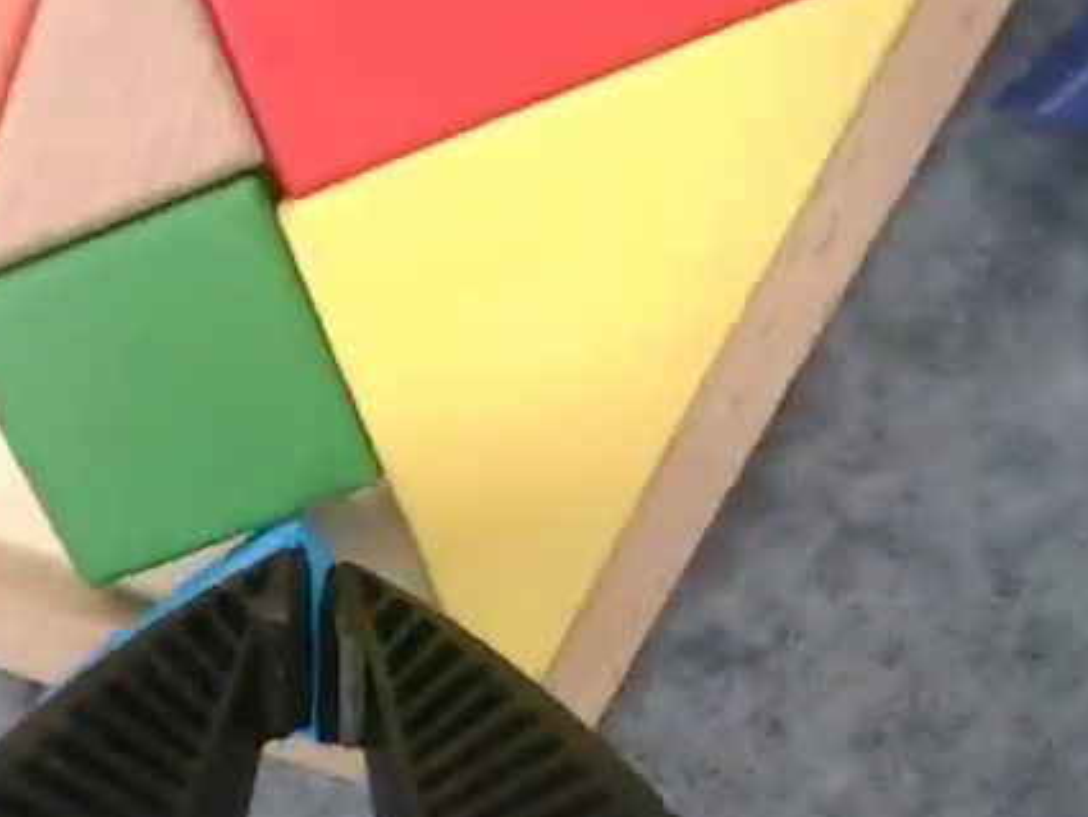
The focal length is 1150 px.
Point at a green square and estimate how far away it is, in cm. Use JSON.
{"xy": [152, 364], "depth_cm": 11.8}
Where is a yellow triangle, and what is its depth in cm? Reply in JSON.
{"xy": [533, 288], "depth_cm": 11.9}
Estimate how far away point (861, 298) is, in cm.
13.0
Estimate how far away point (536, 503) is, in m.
0.13
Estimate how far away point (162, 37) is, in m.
0.11
